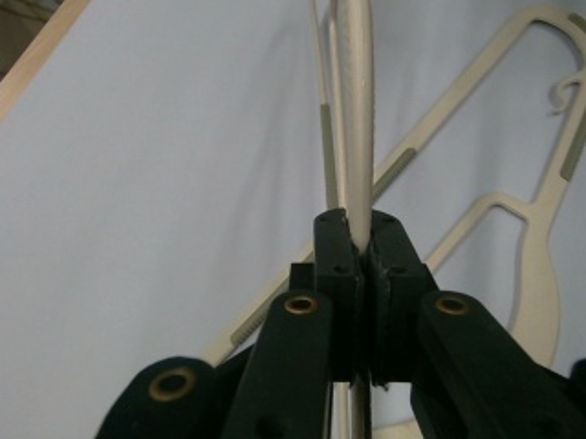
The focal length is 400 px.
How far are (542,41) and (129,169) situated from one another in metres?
0.295

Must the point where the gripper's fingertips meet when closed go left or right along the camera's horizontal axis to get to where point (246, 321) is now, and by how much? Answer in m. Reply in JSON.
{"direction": "left", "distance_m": 0.041}

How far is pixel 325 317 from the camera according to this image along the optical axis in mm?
69

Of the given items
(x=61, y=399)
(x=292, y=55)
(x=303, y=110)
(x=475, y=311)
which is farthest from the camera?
(x=292, y=55)

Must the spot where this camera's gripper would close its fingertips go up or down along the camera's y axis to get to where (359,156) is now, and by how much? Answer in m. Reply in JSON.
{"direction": "up", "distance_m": 0.020}

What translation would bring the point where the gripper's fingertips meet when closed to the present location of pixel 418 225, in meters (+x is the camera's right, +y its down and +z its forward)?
(0.051, -0.003, 0.097)

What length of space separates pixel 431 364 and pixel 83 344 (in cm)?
23.5

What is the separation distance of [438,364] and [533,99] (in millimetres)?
217

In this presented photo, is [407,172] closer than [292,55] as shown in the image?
Yes

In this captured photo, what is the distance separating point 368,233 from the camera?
0.300ft

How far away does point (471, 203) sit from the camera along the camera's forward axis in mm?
205

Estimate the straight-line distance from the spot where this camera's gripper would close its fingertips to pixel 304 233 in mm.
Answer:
118

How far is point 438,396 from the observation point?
0.066 m

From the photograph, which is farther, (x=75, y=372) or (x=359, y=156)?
(x=75, y=372)

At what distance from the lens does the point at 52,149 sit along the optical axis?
0.345m

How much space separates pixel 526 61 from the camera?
0.234 meters

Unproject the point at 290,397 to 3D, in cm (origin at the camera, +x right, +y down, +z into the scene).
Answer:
(0.0, 2.4, 5.2)

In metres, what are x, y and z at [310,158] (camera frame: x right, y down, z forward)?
(0.011, -0.039, 0.254)

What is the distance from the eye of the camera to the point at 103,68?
38.0cm

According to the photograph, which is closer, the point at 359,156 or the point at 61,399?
the point at 359,156

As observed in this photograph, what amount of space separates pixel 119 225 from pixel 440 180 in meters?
0.213

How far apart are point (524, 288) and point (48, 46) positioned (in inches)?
21.35

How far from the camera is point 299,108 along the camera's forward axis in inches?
10.90

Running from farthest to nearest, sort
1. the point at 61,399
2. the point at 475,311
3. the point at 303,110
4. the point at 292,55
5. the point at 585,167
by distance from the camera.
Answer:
1. the point at 292,55
2. the point at 303,110
3. the point at 61,399
4. the point at 585,167
5. the point at 475,311

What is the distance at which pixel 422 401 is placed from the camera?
74 mm

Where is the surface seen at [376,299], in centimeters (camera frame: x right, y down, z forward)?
(1.7, 1.6, 8.1)

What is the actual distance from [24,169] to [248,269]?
0.241 meters
